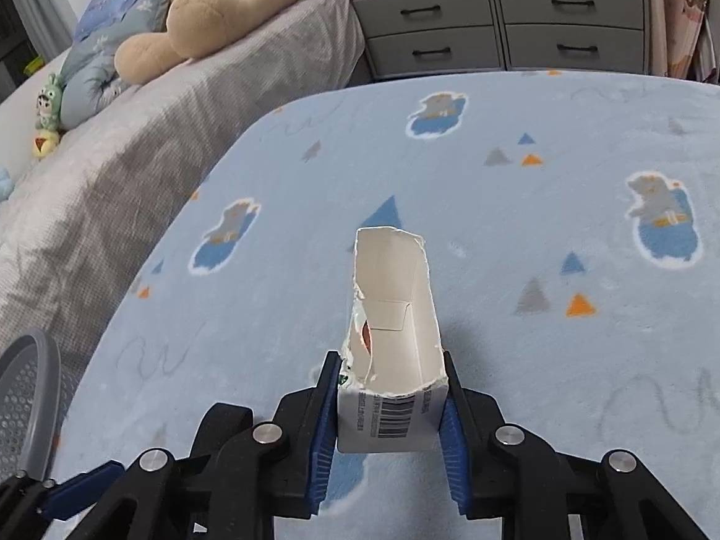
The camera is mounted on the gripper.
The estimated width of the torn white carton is 0.026 metres.
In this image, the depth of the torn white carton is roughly 0.098 metres.
